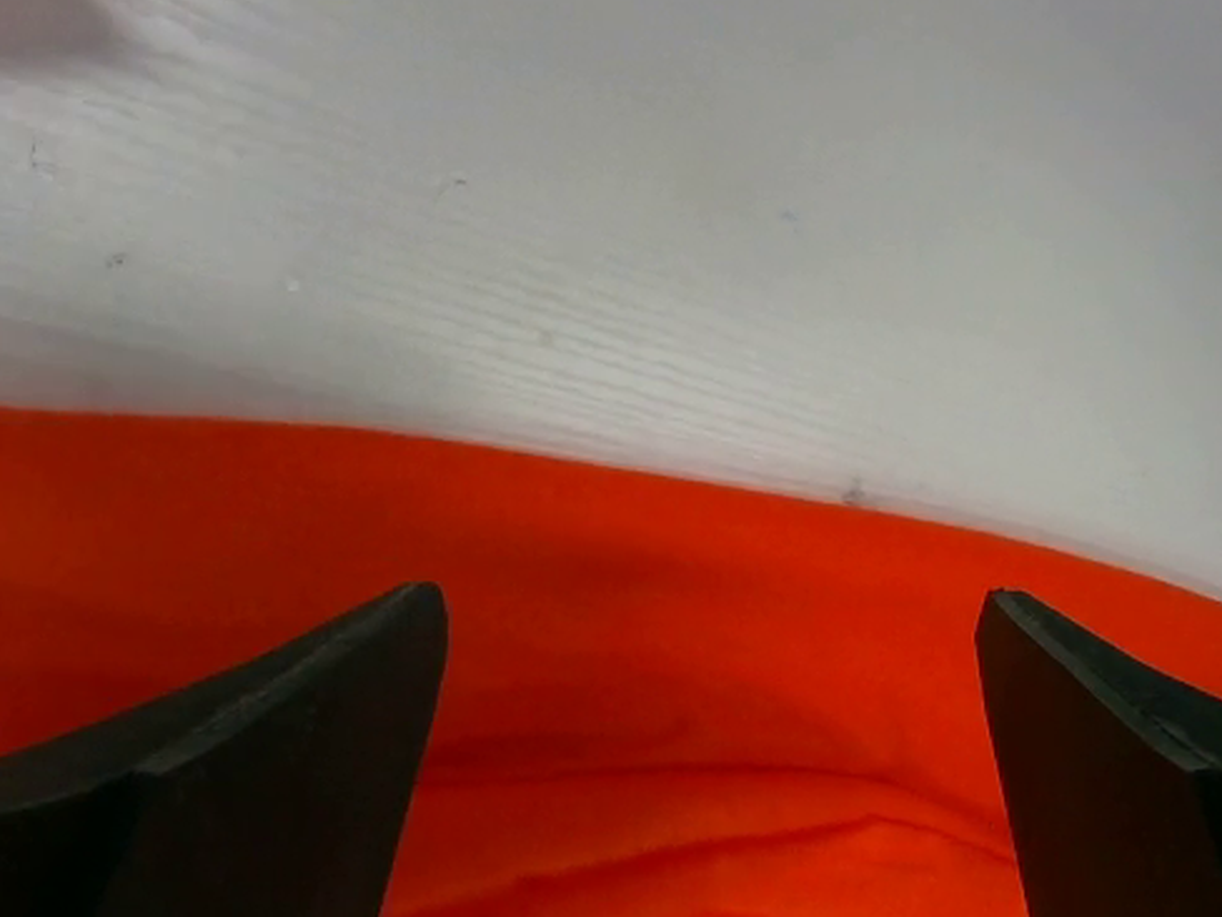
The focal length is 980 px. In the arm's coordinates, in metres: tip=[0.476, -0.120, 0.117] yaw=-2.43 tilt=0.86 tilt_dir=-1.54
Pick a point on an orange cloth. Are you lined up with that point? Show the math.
Orange cloth: pixel (707, 843)
Where the gripper would land if lowered straight down: (479, 487)
Error right in the image ~ 0.056 m
Error up in the image ~ -0.108 m
Image right, in the arm's axes = (cos(yaw), sin(yaw)) = (cos(-2.43), sin(-2.43)) = (-0.757, -0.653)
Image up, in the arm's axes = (-sin(yaw), cos(yaw)) = (0.653, -0.757)
Move = error right * image right + error up * image up = 0.056 * (-0.757, -0.653) + (-0.108) * (0.653, -0.757) = (-0.113, 0.045) m
Target = tip + move = (0.476, -0.120) + (-0.113, 0.045) = (0.363, -0.075) m
Length of the move = sqrt((-0.113)**2 + 0.045**2) = 0.122 m
Lined up (within 0.02 m)? 0.122 >= 0.02, so no
